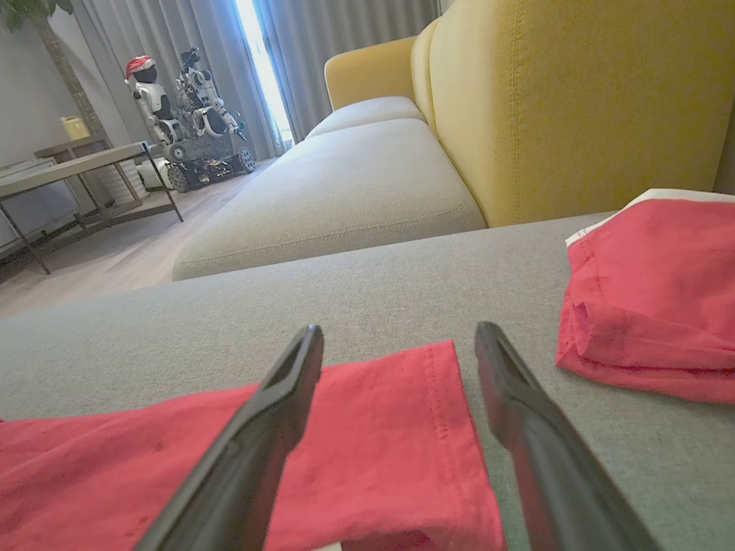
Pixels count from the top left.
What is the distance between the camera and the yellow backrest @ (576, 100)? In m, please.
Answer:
Around 0.458 m.
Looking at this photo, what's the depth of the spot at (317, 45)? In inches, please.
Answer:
131.8 in.
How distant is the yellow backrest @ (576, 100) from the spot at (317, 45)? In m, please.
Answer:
I get 3.432 m.
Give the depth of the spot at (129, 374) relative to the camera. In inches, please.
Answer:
It's roughly 11.6 in from the lens.
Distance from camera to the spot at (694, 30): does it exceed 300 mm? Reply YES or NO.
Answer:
YES.
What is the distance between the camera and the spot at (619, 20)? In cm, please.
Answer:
It's 41.6 cm away.
